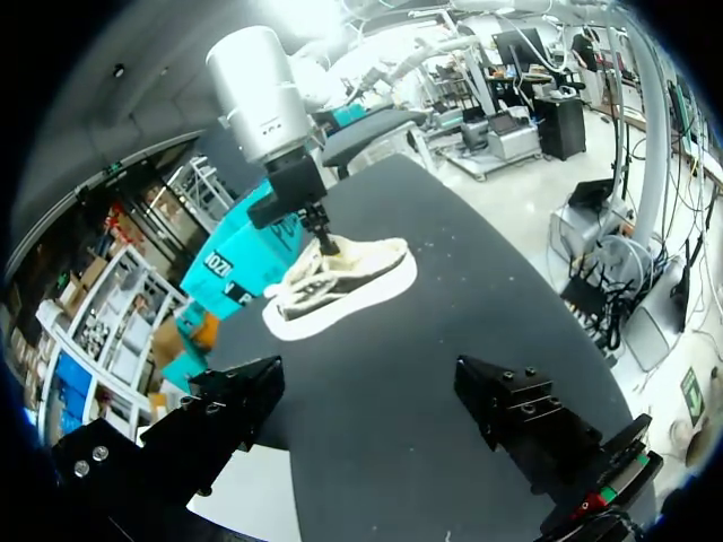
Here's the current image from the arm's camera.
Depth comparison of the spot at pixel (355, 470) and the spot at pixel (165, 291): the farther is the spot at pixel (165, 291).
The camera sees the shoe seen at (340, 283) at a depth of 314 mm.
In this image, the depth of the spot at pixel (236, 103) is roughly 191 mm.
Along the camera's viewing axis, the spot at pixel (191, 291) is 489 mm out.
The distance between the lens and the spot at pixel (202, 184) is 3087 mm.
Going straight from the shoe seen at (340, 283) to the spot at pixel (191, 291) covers 452 mm.
